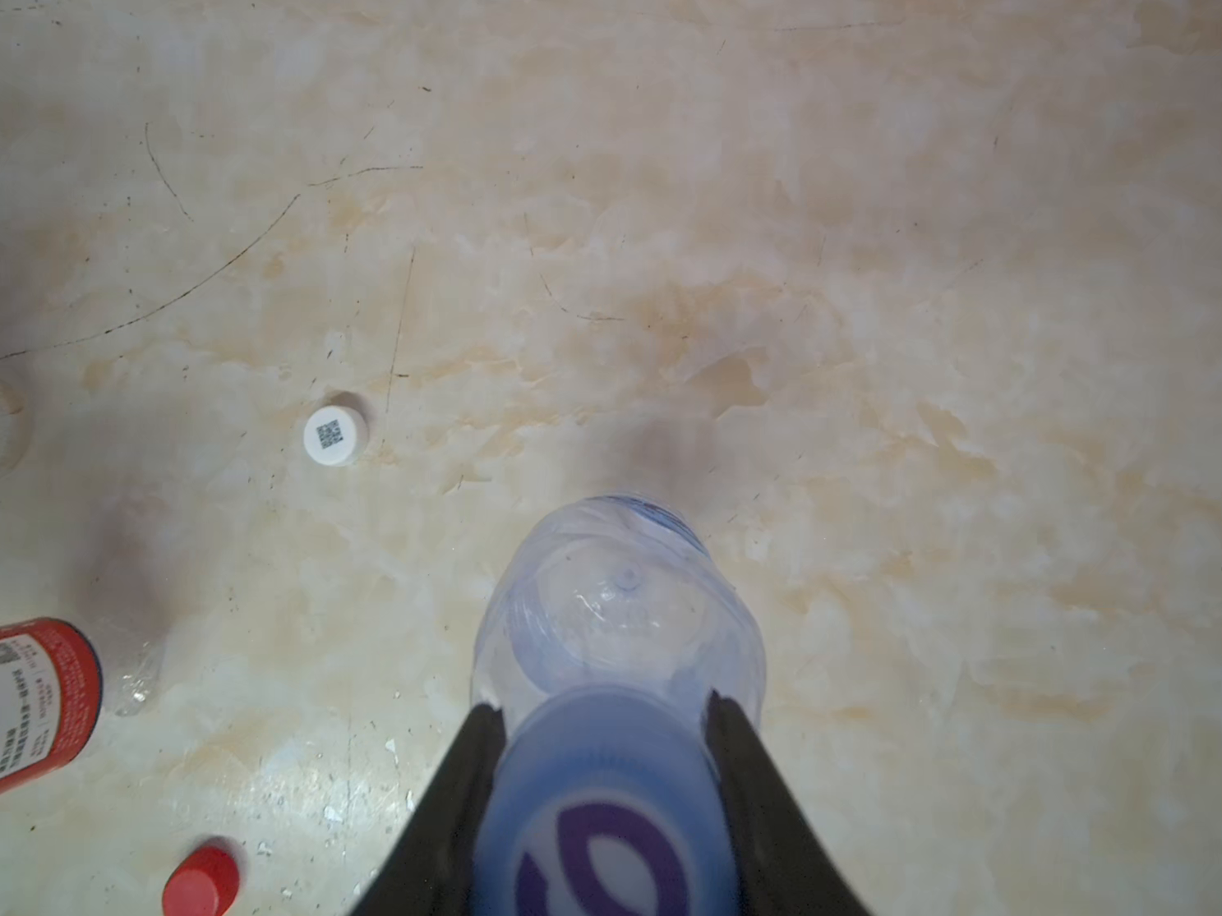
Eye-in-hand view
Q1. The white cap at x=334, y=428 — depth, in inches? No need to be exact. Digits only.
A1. 11

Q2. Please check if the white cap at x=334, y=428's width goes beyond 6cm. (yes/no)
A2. No.

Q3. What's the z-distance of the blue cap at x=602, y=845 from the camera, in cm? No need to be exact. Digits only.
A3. 6

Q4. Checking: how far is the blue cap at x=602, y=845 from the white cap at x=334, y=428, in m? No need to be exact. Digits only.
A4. 0.27

